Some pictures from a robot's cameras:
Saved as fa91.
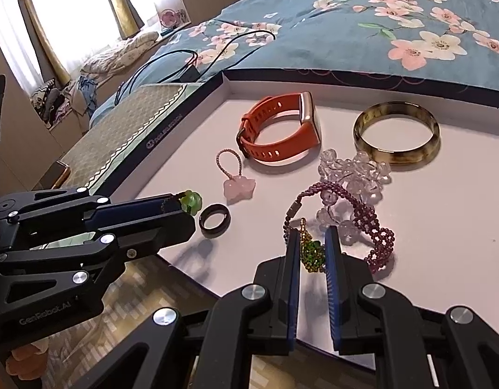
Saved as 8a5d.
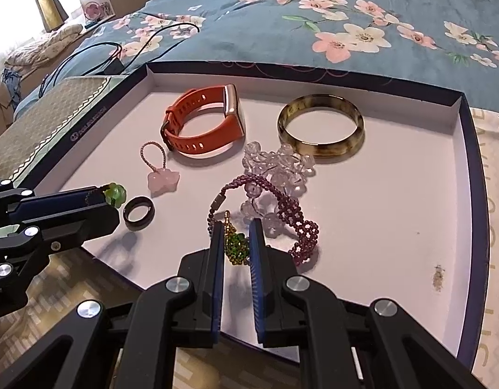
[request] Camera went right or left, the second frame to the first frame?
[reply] left
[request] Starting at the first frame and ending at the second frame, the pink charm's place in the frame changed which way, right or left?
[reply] left
